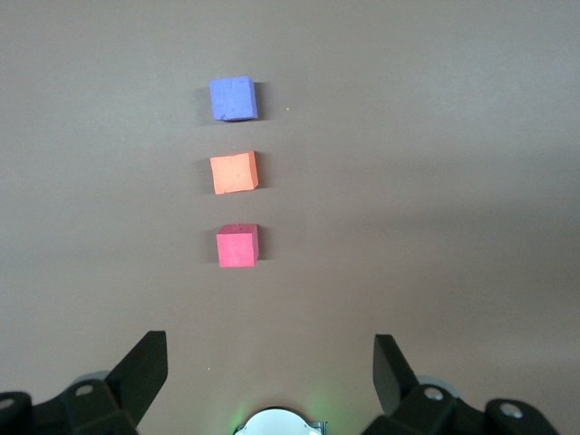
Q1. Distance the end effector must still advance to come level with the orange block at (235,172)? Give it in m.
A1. 0.40 metres

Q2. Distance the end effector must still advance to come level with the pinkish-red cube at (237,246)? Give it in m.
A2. 0.43 metres

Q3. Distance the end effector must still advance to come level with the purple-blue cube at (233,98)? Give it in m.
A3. 0.39 metres

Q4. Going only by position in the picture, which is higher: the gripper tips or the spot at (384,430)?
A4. the gripper tips

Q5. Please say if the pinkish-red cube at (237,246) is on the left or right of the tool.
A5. left

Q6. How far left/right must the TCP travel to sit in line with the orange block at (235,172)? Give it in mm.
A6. left by 82 millimetres

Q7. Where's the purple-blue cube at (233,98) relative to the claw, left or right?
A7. left

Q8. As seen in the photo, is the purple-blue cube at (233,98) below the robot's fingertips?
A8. no

